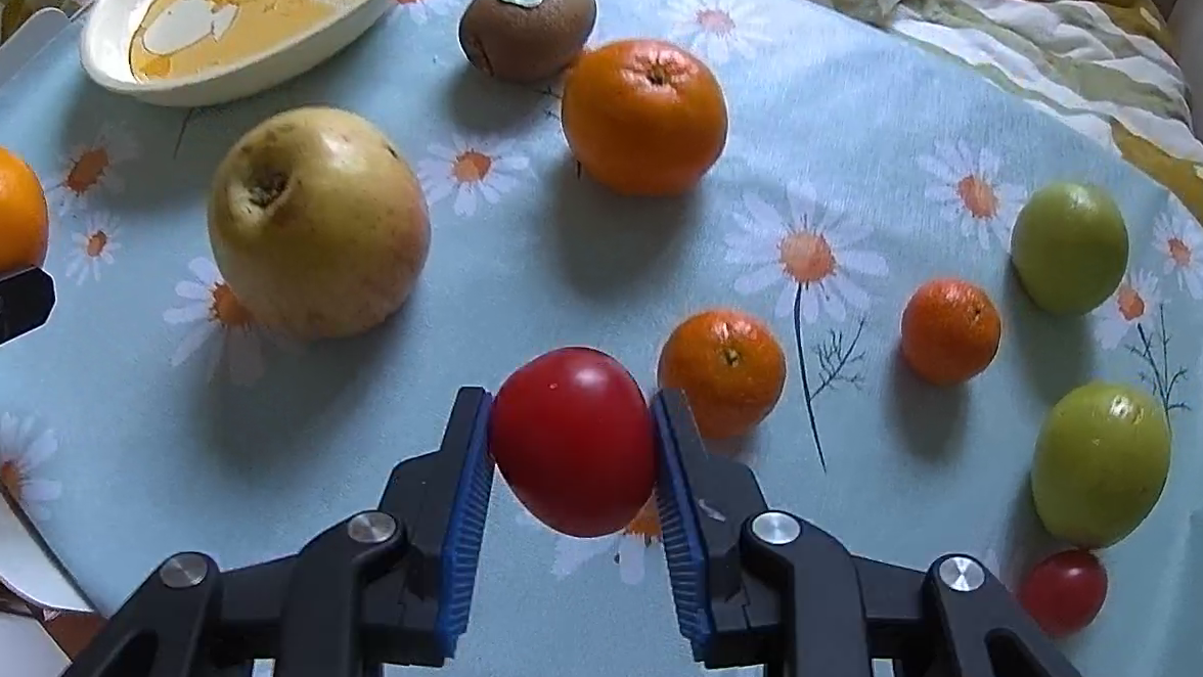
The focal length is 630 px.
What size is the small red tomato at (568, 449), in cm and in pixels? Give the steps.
Physical span ≈ 2.9 cm
Edges: (509, 485), (646, 404)
Apparent span = √((646 − 509)² + (485 − 404)²) = 159 px
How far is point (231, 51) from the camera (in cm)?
26.9
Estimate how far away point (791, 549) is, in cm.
6.9
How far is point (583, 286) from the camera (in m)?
0.21
